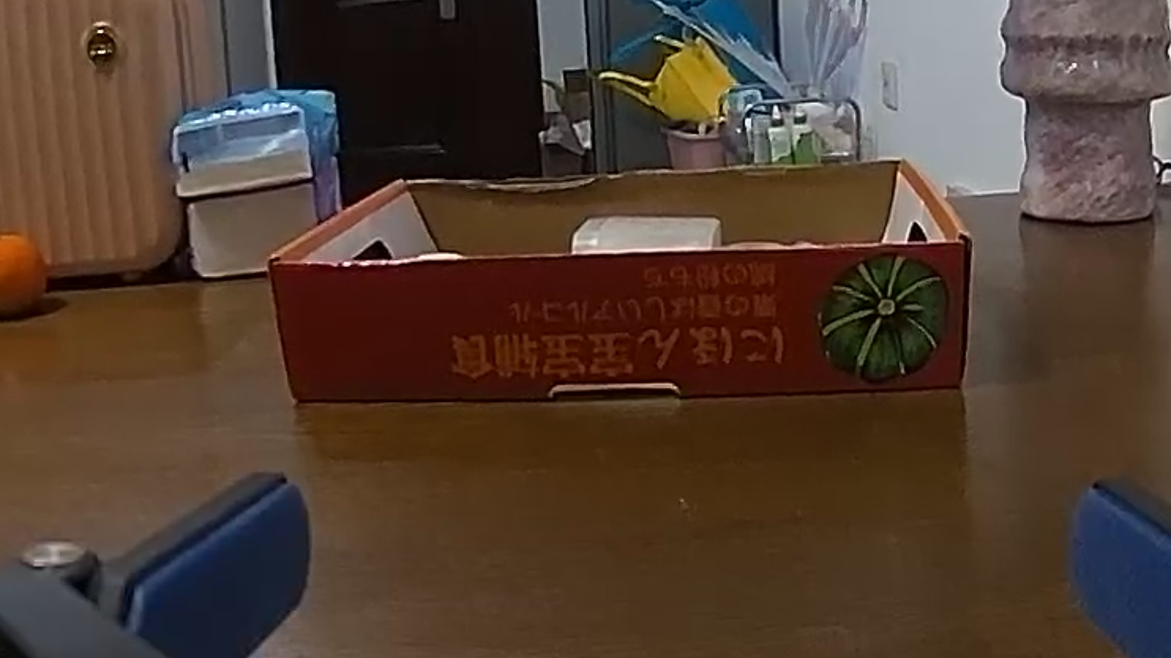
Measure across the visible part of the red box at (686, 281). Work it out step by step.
True span ≈ 32.1 cm
Edges: (271, 290), (971, 276)
Apparent span = sqrt((971 - 271)^2 + (290 - 276)^2) = 700 px
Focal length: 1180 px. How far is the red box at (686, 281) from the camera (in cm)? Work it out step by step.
Distance = focal length * true span / apparent span = 1180 * 32.1 / 700 = 54.1 cm
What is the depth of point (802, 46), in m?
3.047
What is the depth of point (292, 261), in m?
0.551
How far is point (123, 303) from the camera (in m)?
0.749
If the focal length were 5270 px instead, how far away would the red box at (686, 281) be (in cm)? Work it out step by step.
Distance = focal length * true span / apparent span = 5270 * 32.1 / 700 = 241.7 cm
